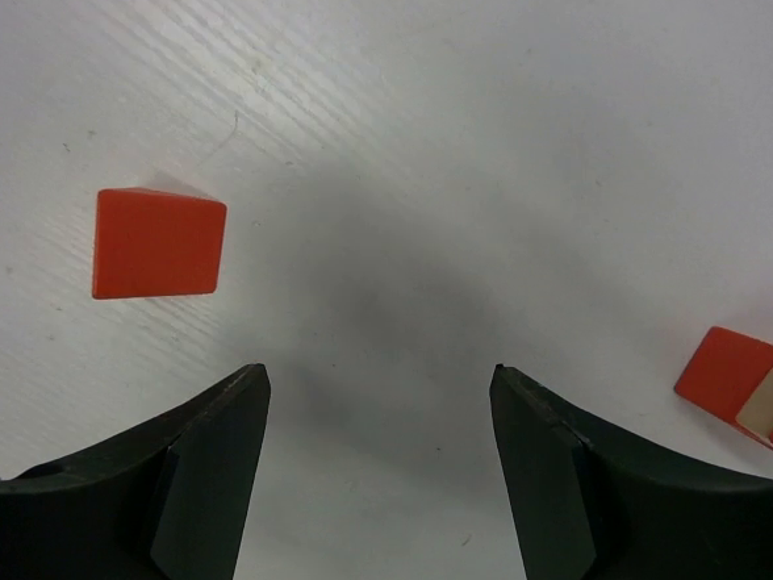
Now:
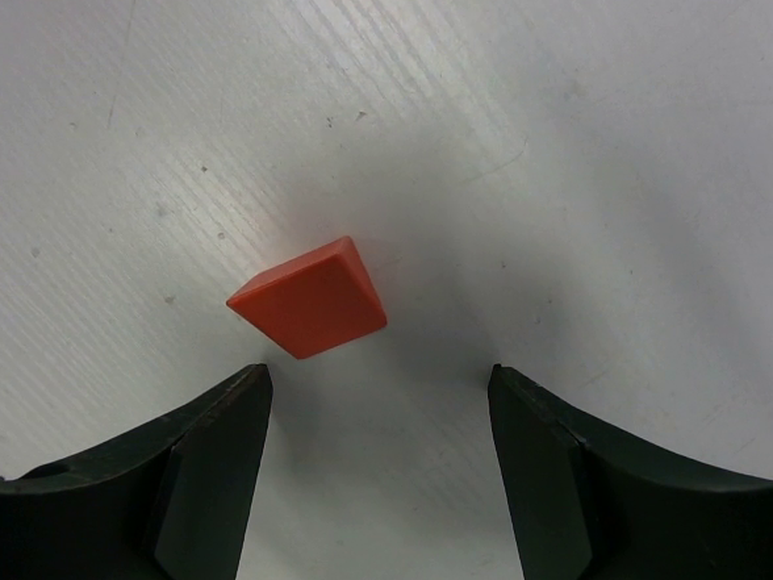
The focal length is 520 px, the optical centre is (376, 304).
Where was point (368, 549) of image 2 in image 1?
hidden
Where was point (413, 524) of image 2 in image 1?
[274, 472]
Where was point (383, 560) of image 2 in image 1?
[262, 515]
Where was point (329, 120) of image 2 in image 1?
[66, 145]
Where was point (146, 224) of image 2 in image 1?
out of view
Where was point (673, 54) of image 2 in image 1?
[326, 14]
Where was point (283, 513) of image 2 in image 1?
hidden
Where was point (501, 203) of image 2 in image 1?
[236, 172]
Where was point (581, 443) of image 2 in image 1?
on the gripper
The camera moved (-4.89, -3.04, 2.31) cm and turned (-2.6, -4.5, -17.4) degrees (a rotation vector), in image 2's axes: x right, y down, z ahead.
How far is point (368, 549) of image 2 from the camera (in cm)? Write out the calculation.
In image 1: hidden, so can't triangulate
Estimated depth ≈ 17.0 cm
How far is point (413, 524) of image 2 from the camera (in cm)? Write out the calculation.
In image 1: (274, 472)
Lens distortion: small
Corrected for the turn = (274, 472) rotated by (2.6, 4.5, 17.4) degrees = (276, 413)
Shift in x = 276 − 413 = -137 px
Pixels from centre = 276 − 376 = -100 px
Depth = (focal length × move right − pixels from centre × move ahead) / shift = (520 × (-4.89) − (-100) × 2.31) / (-137) = (-2542.8 − (-231)) / (-137) = -2311.8 / (-137) = 16.9 cm
